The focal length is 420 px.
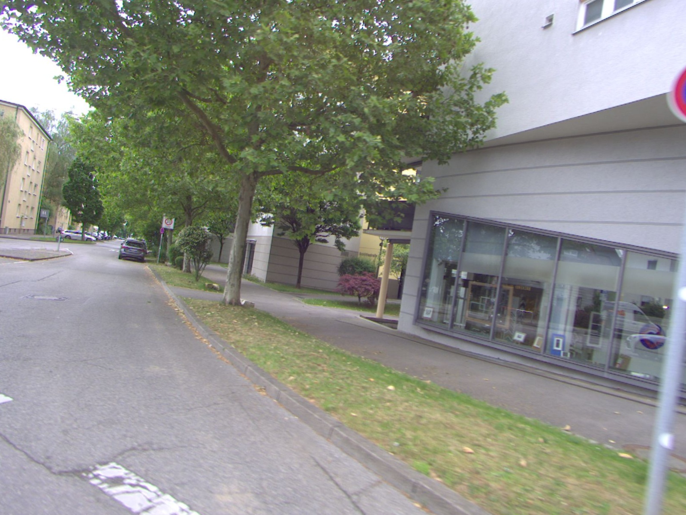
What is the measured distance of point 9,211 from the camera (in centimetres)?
4454

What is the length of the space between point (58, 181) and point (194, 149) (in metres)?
70.3

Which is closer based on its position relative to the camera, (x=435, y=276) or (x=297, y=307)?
(x=435, y=276)

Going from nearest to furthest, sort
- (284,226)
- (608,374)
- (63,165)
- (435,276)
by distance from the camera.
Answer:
(608,374)
(435,276)
(284,226)
(63,165)

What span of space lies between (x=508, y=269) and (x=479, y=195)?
2.30 meters

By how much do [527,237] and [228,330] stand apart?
24.3ft

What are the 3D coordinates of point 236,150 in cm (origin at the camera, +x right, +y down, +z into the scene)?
(-197, -189, 784)

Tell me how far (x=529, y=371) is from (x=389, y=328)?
17.4ft

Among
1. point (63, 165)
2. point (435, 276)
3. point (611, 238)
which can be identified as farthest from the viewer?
point (63, 165)

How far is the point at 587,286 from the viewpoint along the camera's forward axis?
29.6ft

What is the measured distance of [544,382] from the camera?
8.33 metres

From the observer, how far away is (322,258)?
98.2 feet

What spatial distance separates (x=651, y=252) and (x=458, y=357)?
437 centimetres

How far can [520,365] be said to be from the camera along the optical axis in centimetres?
1002

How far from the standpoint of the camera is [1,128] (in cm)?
4295

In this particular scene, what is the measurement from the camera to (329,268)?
3016cm

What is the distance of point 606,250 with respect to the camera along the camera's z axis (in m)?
9.17

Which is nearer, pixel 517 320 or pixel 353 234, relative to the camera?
pixel 517 320

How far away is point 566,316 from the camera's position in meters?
9.78

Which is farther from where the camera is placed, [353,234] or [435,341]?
[353,234]

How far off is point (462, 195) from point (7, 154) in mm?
45850

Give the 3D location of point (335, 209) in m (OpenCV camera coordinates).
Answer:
(-0.23, -1.46, 13.37)

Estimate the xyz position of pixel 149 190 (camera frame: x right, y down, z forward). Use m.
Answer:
(-8.52, -2.84, 18.66)
